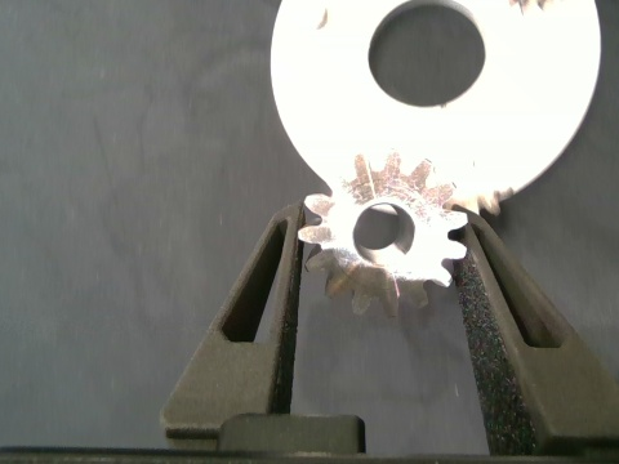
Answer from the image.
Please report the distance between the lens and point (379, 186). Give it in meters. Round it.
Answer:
0.10 m
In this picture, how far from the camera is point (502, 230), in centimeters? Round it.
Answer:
18 cm
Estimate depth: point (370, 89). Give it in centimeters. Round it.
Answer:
19 cm
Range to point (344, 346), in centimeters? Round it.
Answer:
20 cm
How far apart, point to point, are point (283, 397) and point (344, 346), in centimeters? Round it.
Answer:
12 cm
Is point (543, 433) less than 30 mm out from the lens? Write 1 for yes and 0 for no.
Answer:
0
